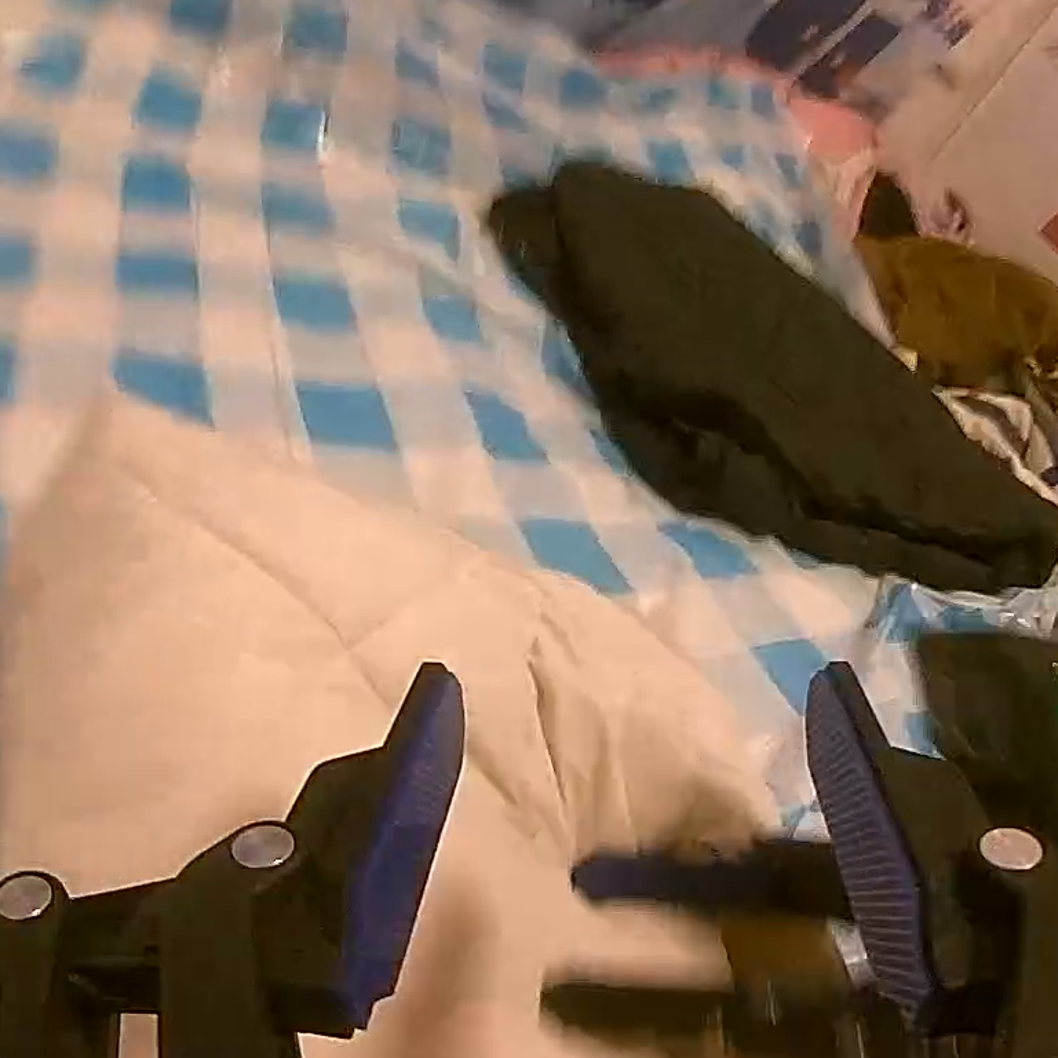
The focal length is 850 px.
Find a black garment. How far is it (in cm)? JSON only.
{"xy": [744, 394], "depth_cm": 64.9}
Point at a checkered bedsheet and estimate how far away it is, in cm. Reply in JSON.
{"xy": [232, 113], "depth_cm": 57.2}
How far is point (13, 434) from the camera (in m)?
0.305
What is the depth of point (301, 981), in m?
0.062
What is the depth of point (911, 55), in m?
1.266
